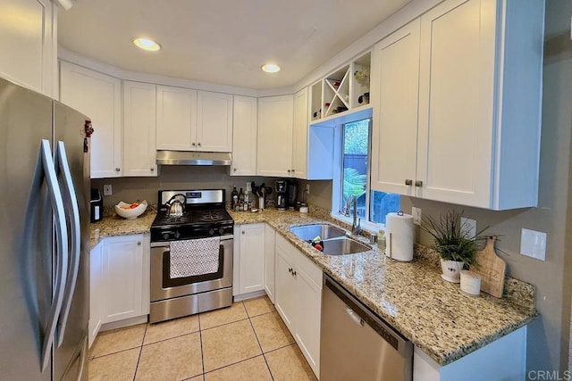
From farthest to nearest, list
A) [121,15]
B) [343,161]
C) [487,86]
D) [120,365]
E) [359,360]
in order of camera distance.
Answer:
1. [343,161]
2. [120,365]
3. [121,15]
4. [359,360]
5. [487,86]

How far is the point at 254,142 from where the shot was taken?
3016 mm

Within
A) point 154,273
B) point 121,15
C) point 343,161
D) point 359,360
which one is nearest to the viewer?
point 359,360

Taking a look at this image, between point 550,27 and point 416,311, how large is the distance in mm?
1361

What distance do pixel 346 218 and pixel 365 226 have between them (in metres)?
0.32

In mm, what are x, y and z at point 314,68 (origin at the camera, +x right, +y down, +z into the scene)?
(262, -1138, 2307)

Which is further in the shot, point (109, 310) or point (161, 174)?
point (161, 174)

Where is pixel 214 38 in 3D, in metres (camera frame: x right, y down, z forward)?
(-0.51, -1.08, 1.77)

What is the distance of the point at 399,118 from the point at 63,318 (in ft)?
5.90

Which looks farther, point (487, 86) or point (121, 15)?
point (121, 15)

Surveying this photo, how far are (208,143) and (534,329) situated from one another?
285cm

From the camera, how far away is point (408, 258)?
1600 millimetres

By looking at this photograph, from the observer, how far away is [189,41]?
5.97 ft

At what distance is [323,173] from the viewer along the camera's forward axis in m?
2.63

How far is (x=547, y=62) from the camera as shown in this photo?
1083 millimetres

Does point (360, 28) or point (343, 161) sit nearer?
point (360, 28)

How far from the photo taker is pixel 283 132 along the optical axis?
115 inches

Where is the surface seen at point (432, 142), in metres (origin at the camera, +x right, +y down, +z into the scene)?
(0.74, -0.25, 1.26)

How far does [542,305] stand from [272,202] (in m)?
2.68

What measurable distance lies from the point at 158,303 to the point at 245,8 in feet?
8.12

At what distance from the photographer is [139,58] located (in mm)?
2135

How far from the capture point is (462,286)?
1237mm

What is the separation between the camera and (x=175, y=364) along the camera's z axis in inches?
73.7
